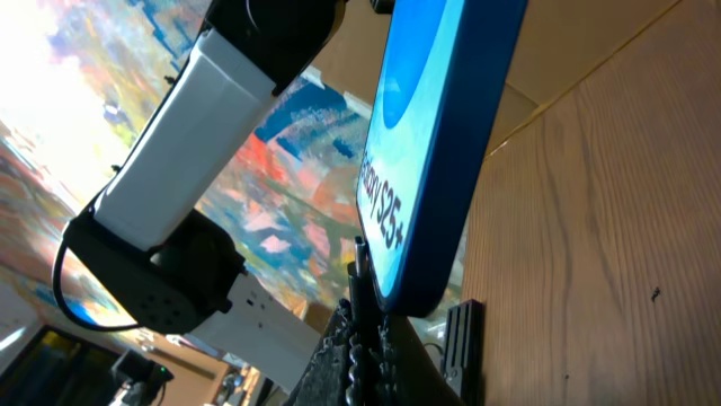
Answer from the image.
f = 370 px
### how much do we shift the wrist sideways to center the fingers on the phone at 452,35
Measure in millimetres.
Right: 13 millimetres.

